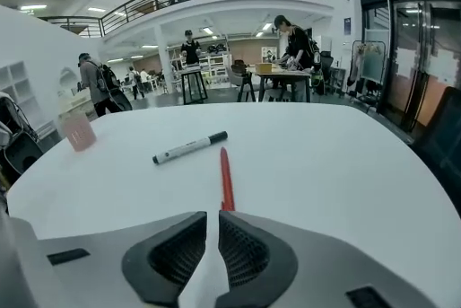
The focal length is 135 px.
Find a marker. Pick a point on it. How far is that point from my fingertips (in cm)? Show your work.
Where the fingertips would meet: pixel (205, 207), depth ~ 10.7 cm
Marker: pixel (190, 147), depth ~ 23.9 cm
Ahead = object depth - fingertip depth = 23.9 - 10.7 = 13.2 cm
Right of the fingertips ~ -3.5 cm
Down from the fingertips ~ -4.6 cm
Straight-line distance = sqrt(ahead**2 + right**2 + down**2) = sqrt(13.2**2 + (-3.5)**2 + (-4.6)**2) = 14.4 cm
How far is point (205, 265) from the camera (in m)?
0.10
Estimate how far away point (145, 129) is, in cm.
36.6
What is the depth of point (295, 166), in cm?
18.9
